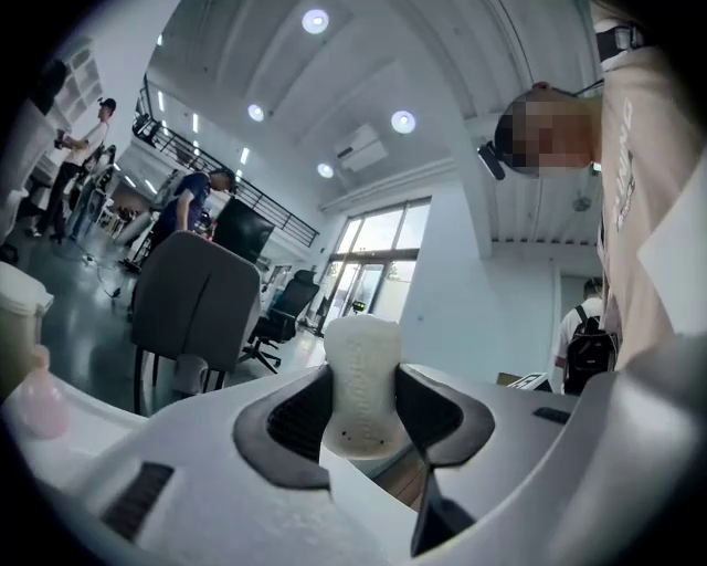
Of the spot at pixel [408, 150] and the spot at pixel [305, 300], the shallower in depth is the spot at pixel [305, 300].
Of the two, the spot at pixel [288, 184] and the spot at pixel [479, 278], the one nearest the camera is the spot at pixel [479, 278].
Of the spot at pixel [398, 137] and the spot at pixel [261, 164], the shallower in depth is the spot at pixel [398, 137].
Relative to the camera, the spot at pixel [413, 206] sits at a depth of 400 cm.
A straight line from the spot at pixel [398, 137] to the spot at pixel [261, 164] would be 432 cm long.
